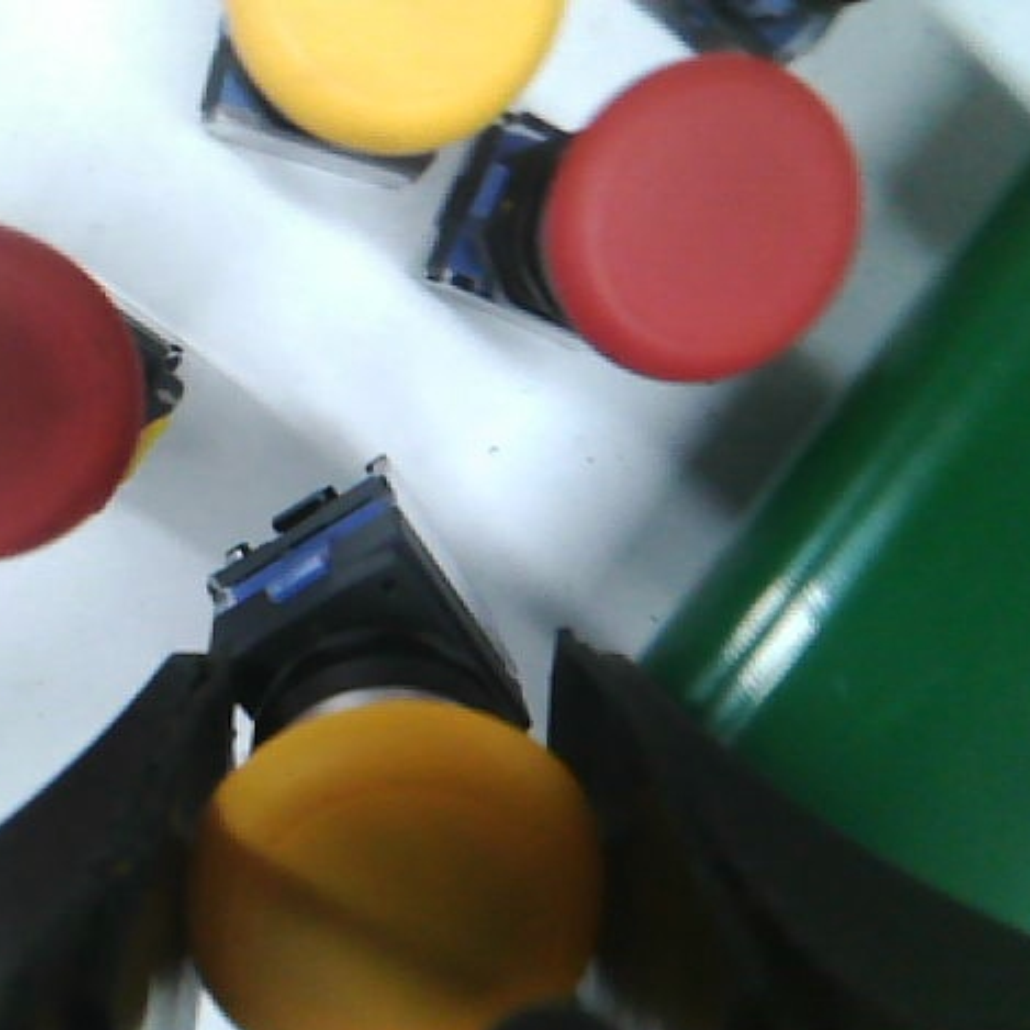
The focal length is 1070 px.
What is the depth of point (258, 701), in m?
0.133
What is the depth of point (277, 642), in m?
0.129
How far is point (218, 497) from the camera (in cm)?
19.9
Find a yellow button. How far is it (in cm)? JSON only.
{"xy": [370, 75], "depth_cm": 11.7}
